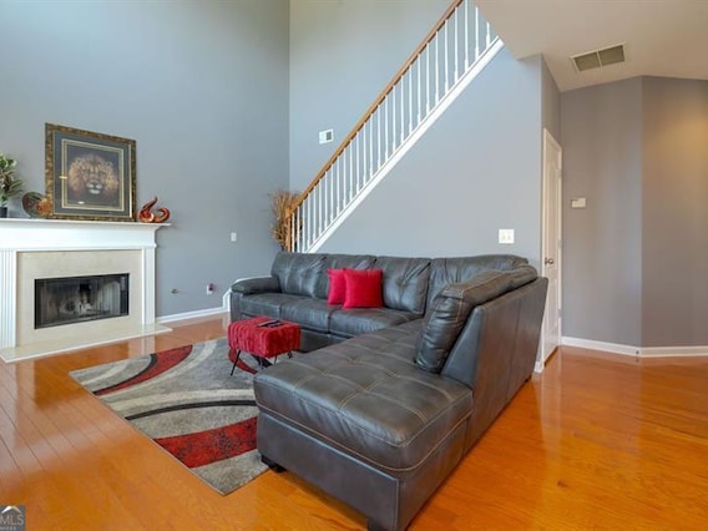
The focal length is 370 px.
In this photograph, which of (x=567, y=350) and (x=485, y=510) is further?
(x=567, y=350)

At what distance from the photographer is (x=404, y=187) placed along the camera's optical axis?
3.95 m

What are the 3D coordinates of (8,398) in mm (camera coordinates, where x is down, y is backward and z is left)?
(937, -2568, 2444)

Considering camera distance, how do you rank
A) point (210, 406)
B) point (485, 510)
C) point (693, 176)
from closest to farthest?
point (485, 510) → point (210, 406) → point (693, 176)

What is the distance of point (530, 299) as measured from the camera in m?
2.33

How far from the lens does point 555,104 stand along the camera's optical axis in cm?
372

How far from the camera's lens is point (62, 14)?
3996 mm

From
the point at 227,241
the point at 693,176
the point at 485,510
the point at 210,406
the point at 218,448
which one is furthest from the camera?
the point at 227,241

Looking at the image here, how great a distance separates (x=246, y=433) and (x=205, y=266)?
12.5ft

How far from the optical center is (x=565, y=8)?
97.8 inches

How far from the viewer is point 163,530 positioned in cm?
142

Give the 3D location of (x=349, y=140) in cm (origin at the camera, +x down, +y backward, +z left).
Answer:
(-154, -457, 6)

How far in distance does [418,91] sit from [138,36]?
3601 millimetres

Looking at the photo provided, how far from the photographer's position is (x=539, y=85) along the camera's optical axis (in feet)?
10.2

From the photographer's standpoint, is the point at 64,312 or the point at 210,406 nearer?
the point at 210,406

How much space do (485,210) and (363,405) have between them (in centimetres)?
253

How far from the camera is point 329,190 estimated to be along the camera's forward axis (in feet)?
16.0

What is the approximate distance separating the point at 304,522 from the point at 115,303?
4.29m

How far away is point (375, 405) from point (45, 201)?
14.2ft

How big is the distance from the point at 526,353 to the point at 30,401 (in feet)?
11.3

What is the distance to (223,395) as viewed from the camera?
263 cm

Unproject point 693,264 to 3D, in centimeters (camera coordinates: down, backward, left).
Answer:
(-1, -369, -331)

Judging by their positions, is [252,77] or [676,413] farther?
[252,77]
